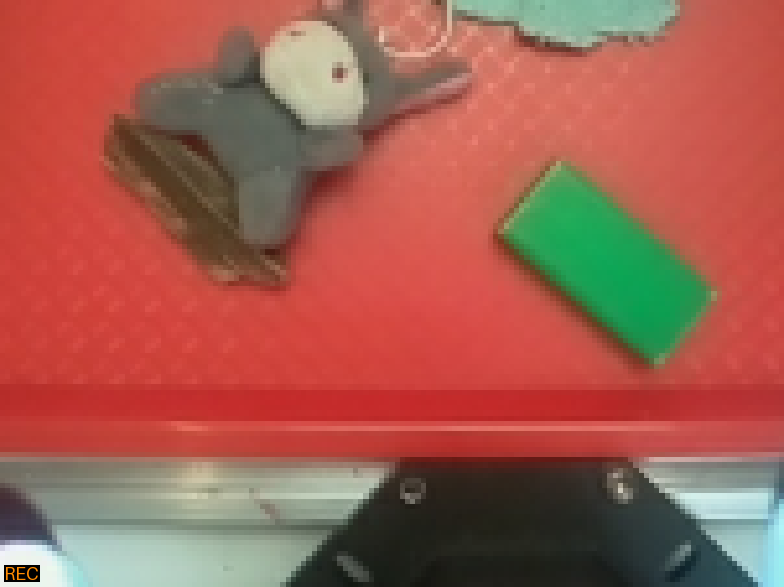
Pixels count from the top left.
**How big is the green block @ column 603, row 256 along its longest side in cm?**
around 6.1 centimeters

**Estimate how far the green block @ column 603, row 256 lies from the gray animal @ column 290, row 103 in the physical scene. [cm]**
around 9.8 centimeters

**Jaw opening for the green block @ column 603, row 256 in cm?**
around 3.1 centimeters

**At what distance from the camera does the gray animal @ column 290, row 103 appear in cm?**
around 24.6 centimeters

